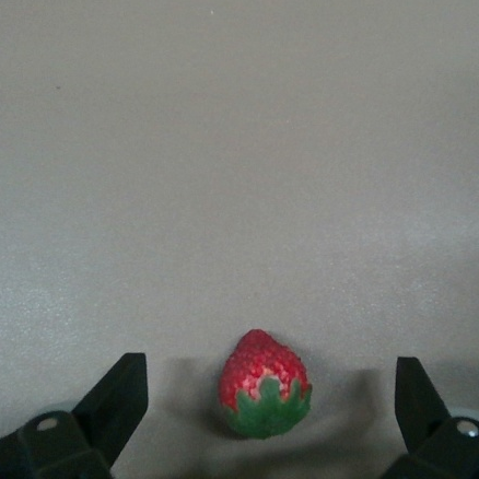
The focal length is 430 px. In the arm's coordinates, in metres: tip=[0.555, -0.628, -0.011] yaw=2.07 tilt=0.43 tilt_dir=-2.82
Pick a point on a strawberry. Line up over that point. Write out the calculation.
Strawberry: at (265, 390)
Going straight down, the gripper lands at: (272, 381)
Gap right in the picture ≈ -0.003 m
Gap up in the picture ≈ -0.002 m
Picture right, in the arm's axes = (cos(yaw), sin(yaw)) = (cos(2.07), sin(2.07)) = (-0.479, 0.878)
Picture up, in the arm's axes = (-sin(yaw), cos(yaw)) = (-0.878, -0.479)
Move = gap right × picture right + gap up × picture up = -0.003 × (-0.479, 0.878) + (-0.002) × (-0.878, -0.479) = (0.003, -0.002) m
Goal = tip + move = (0.555, -0.628) + (0.003, -0.002) = (0.558, -0.630) m
Distance to move = √(0.003² + (-0.002)²) = 0.004 m
Already lined up (within 0.02 m)? 0.004 < 0.02, so yes
